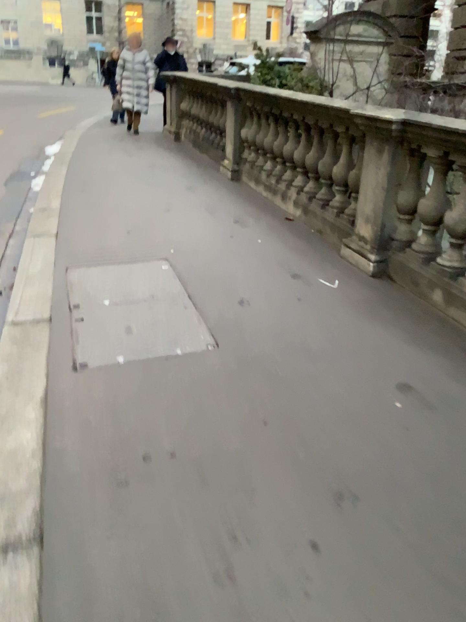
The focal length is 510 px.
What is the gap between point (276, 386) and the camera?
237cm

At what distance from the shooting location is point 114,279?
3471 millimetres

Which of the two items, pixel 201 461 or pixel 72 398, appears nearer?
pixel 201 461

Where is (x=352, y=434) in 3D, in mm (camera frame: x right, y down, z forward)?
(485, 528, 2074)

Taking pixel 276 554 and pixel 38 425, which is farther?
pixel 38 425

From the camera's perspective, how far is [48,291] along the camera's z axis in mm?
3291

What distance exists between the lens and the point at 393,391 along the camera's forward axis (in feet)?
7.73

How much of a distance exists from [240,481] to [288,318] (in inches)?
51.6

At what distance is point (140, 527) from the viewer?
1644 mm

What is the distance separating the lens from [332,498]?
1774mm

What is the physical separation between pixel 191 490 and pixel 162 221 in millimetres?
3170

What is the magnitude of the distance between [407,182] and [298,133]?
179 cm

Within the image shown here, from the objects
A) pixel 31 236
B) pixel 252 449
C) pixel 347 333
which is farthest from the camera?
pixel 31 236

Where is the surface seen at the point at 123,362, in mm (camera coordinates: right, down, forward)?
(-534, 285, 2531)

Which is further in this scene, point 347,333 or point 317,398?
point 347,333

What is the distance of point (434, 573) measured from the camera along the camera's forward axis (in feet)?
5.00

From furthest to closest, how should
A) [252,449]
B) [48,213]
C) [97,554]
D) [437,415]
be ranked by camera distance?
1. [48,213]
2. [437,415]
3. [252,449]
4. [97,554]

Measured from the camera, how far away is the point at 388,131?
3.32 meters

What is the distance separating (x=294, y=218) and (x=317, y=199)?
29cm

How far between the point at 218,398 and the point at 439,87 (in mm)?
2880

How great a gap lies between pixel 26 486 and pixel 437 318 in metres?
2.37

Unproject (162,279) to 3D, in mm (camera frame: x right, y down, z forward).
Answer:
(-472, -168, 3486)

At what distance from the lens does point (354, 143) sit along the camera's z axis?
12.8 ft
